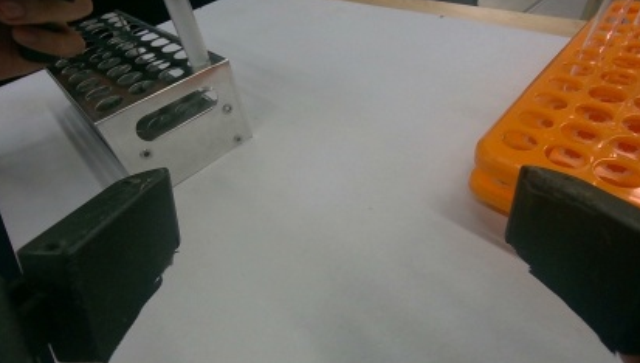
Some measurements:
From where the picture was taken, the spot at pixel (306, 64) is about 387 millimetres away.
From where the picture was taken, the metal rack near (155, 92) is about 226 millimetres away.
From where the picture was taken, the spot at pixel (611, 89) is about 203 millimetres away.
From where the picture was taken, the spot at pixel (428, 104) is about 299 millimetres away.
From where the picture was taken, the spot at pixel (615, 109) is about 190 millimetres away.
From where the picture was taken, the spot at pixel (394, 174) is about 245 millimetres away.
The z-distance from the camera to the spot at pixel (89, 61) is 282 millimetres.
